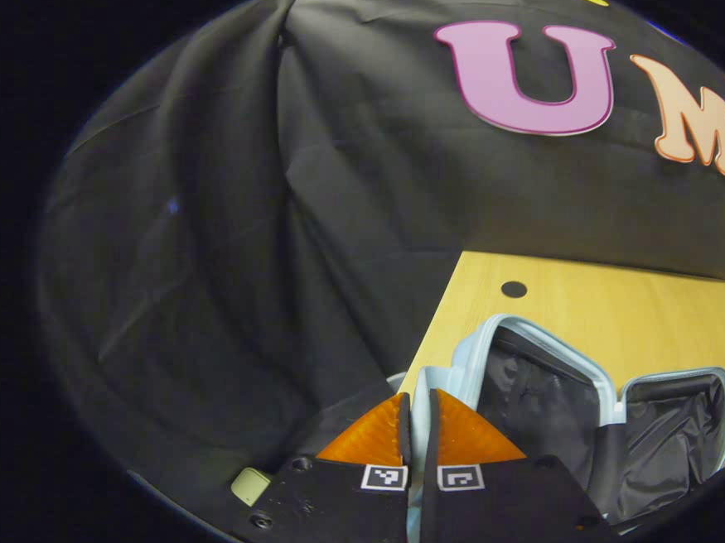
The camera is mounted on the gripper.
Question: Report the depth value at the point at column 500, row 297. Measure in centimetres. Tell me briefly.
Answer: That's 45.4 cm.

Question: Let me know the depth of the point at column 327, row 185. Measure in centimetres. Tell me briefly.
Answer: About 58.4 cm from the camera.

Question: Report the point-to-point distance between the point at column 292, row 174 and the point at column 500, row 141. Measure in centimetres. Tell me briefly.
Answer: Roughly 44.6 cm in a straight line.

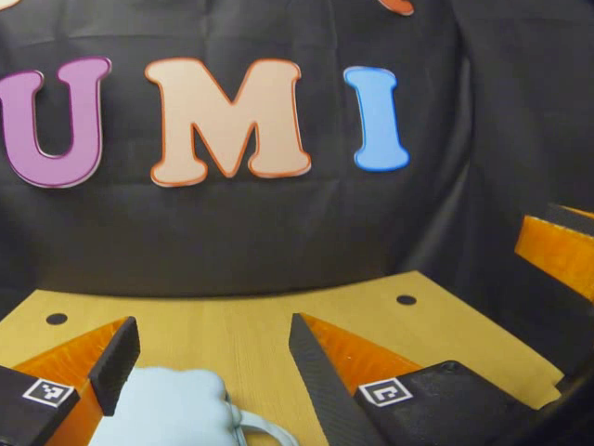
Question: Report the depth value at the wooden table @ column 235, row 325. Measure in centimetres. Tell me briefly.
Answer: That's 57.8 cm.

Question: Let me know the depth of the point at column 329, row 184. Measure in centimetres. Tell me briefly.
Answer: About 68.1 cm from the camera.

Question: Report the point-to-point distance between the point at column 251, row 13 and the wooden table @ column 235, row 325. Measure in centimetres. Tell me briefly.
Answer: Roughly 76.7 cm in a straight line.

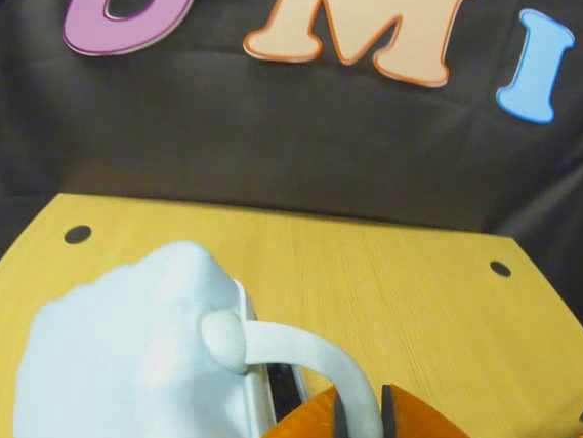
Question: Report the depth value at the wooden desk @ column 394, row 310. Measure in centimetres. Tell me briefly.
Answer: That's 45.4 cm.

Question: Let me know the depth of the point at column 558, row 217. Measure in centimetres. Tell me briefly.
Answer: About 64.1 cm from the camera.

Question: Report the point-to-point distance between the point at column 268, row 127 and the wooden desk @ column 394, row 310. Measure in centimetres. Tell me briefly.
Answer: Roughly 38.6 cm in a straight line.

